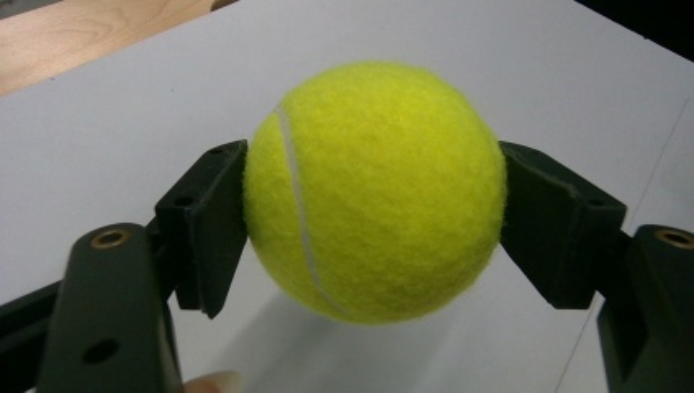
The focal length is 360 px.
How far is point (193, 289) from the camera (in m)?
0.077
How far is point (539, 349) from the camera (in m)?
0.163
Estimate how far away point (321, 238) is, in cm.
6.4
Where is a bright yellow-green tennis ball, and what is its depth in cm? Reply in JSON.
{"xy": [374, 185], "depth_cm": 6.0}
